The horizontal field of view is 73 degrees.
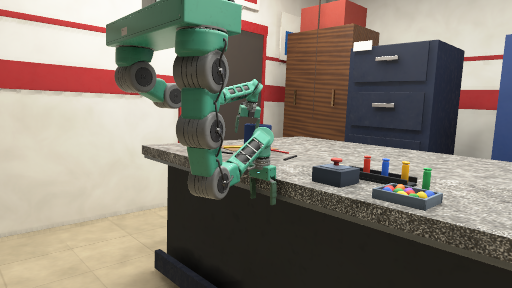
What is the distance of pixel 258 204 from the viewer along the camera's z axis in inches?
65.29

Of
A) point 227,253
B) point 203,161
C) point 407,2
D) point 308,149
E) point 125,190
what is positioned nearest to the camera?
point 203,161

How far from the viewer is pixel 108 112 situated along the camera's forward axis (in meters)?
3.228

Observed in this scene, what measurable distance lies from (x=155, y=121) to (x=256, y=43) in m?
1.674

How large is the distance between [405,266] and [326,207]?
1.046 feet

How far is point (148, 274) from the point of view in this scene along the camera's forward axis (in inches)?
89.50

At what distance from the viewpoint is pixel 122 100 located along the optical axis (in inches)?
130.12

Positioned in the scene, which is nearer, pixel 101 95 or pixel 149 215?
pixel 101 95

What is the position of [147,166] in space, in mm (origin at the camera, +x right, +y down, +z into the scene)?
(-1115, 231, 3557)

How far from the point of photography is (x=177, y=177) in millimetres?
2195

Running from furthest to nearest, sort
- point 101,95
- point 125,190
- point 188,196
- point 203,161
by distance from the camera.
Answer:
point 125,190 → point 101,95 → point 188,196 → point 203,161

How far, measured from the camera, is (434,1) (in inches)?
163.50

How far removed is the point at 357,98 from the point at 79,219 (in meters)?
2.784

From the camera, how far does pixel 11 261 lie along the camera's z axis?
2.374 m

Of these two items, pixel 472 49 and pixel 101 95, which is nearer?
pixel 101 95

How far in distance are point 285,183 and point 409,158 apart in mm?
1124

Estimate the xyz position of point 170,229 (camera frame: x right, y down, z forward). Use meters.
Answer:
(-0.567, 0.567, 2.294)

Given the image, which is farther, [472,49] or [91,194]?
[472,49]

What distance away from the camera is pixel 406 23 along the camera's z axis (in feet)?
14.455

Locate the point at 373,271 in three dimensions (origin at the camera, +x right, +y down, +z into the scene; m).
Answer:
(0.420, 0.456, 1.236)

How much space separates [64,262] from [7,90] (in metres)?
1.405

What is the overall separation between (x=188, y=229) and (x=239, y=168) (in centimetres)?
114.3

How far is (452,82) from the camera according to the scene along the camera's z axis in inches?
118.89
